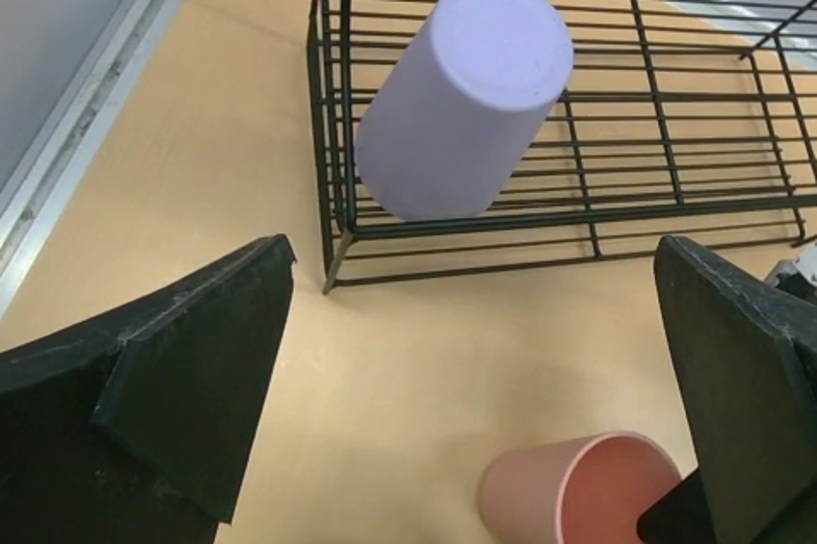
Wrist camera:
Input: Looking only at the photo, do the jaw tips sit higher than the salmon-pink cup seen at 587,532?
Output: Yes.
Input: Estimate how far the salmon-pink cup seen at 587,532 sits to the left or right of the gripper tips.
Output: Right: 6 cm.
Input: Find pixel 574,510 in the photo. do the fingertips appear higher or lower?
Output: Higher.
